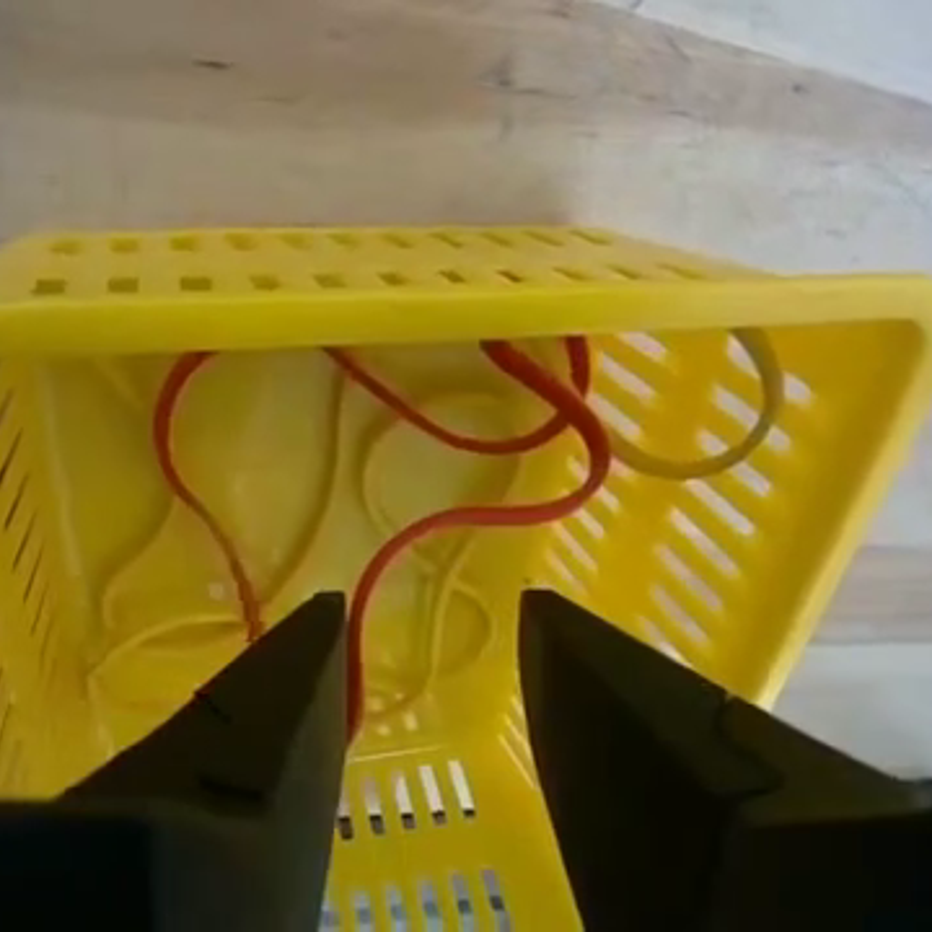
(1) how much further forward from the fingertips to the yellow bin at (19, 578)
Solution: About 0.4 in, forward only.
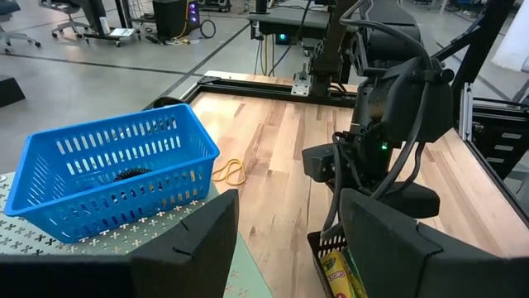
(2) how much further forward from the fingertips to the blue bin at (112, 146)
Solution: About 6.8 in, forward only.
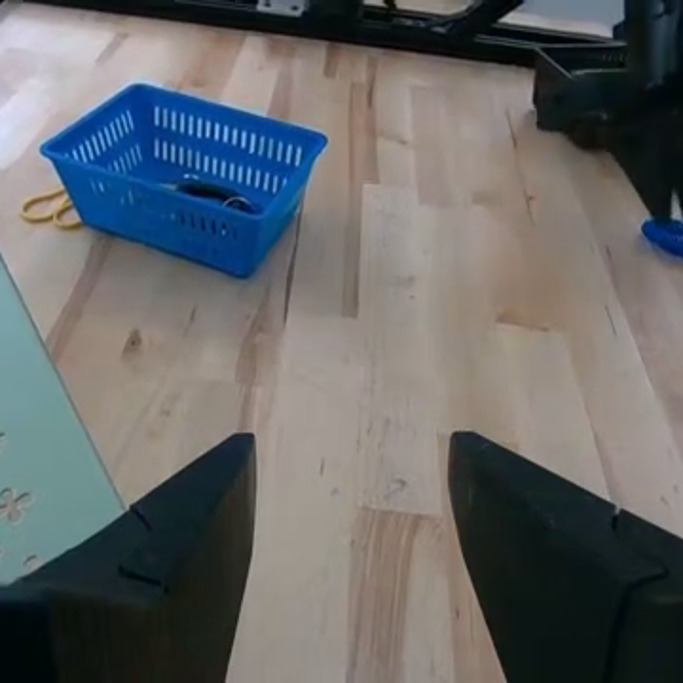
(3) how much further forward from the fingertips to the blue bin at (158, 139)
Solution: About 14.9 in, forward only.
